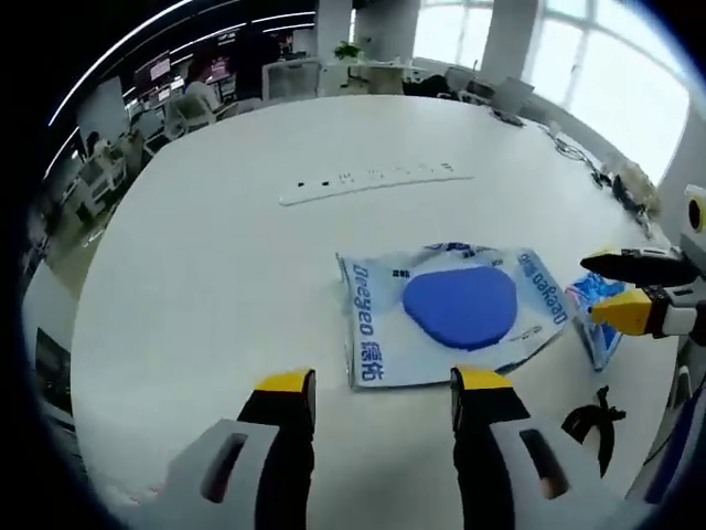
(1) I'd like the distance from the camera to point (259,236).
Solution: about 22.8 cm
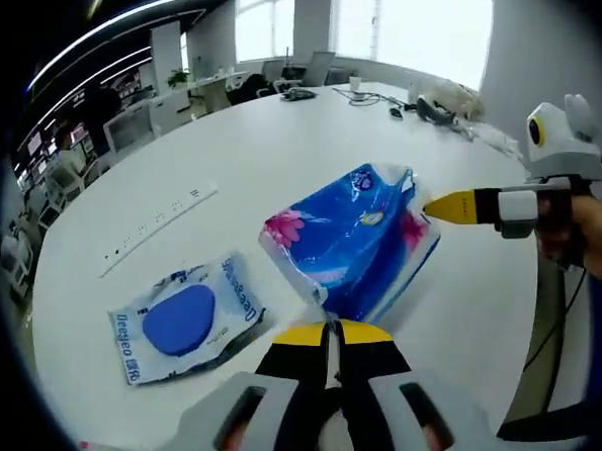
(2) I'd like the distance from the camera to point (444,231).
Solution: about 28.6 cm
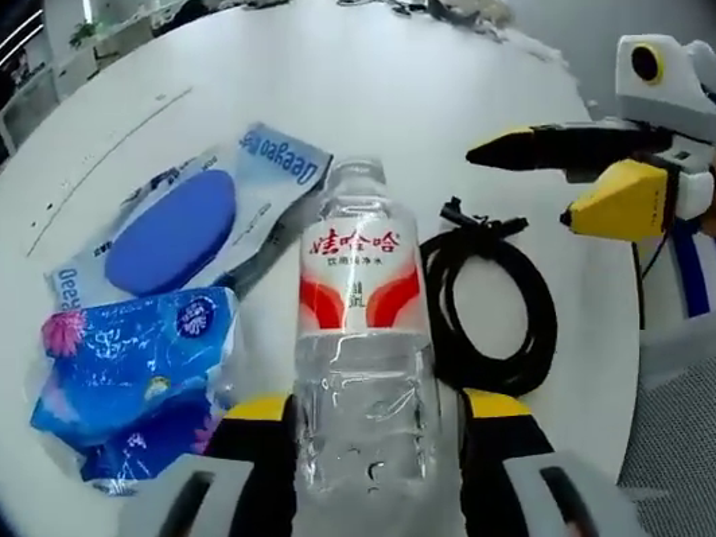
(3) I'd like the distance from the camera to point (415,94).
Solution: about 28.4 cm
